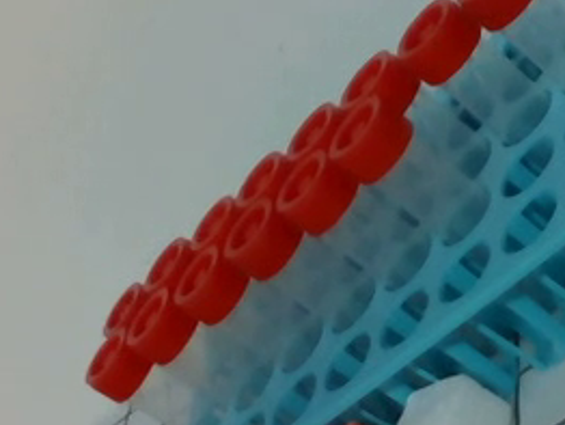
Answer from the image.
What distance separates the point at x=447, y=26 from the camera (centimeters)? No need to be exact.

45 centimeters

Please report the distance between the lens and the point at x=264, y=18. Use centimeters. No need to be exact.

64 centimeters

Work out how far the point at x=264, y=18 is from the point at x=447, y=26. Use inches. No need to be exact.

8 inches

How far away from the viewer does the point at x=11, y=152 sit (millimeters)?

711 millimeters

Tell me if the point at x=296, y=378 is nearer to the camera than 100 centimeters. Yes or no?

Yes

